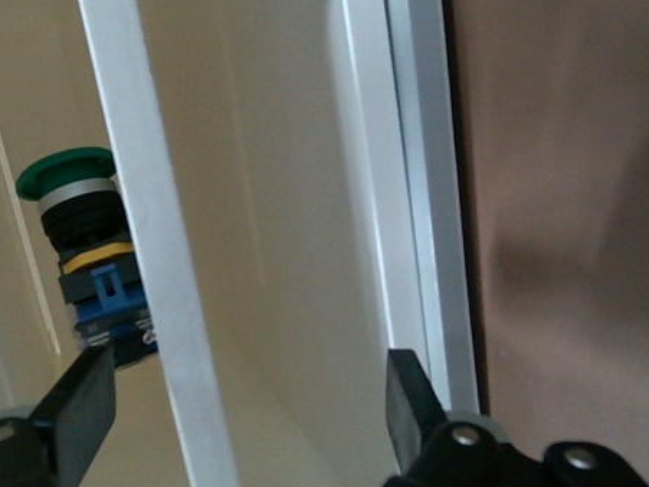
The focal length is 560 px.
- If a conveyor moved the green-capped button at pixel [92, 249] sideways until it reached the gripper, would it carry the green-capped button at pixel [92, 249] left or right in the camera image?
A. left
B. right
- B. right
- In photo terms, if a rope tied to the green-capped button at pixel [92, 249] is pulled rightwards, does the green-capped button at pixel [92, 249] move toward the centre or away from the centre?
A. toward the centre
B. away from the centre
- A. toward the centre
